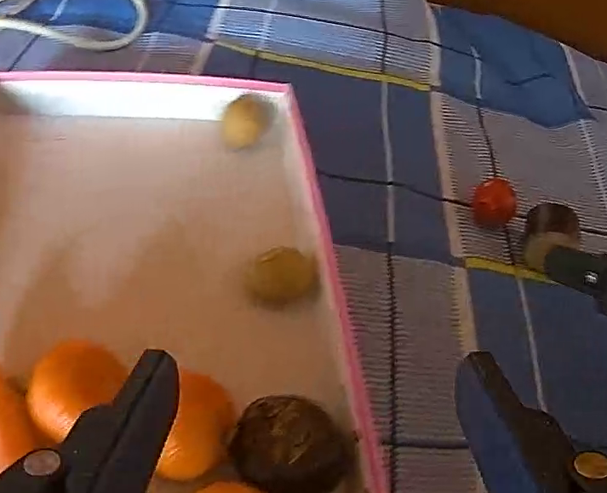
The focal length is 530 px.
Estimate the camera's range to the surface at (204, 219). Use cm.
26.1

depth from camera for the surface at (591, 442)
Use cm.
22.1

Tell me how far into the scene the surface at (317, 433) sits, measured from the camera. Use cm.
18.3

